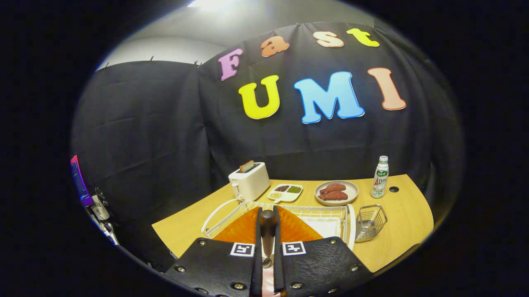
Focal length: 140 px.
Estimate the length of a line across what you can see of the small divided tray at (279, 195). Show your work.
Real span ~ 17.5 cm
Edge pixels: (267, 194), (302, 190)
Span in pixels = sqrt((302 - 267)**2 + (194 - 190)**2) = 35 px
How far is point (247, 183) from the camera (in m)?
0.59
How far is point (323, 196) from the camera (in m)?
0.53
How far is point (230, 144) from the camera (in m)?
1.00
